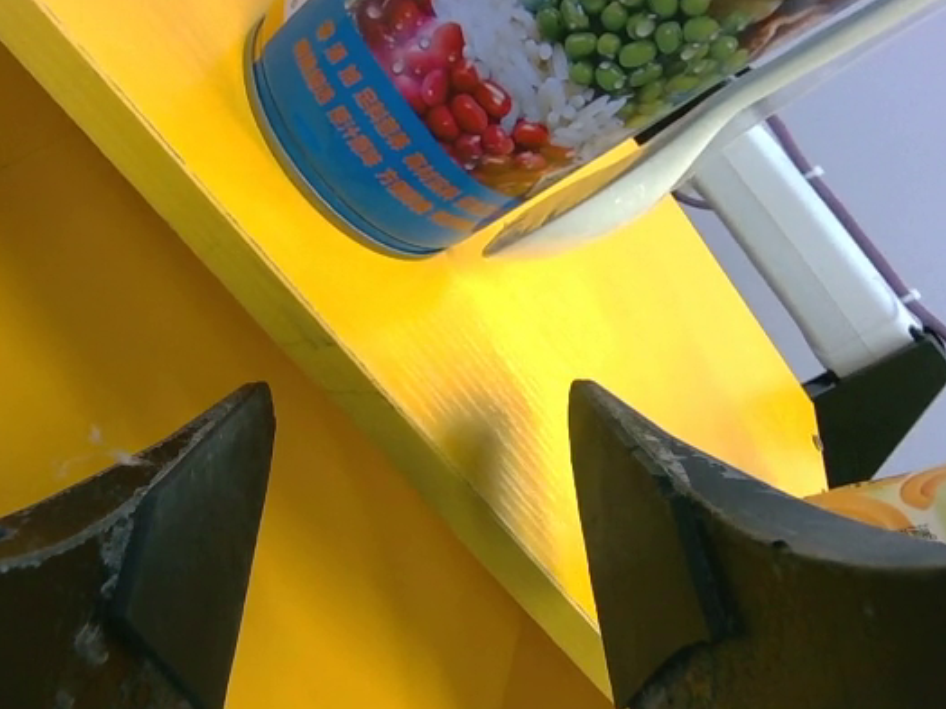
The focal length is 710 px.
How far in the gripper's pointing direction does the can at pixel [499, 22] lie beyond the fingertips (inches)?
0.9 inches
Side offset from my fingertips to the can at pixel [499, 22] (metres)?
right: 0.014 metres
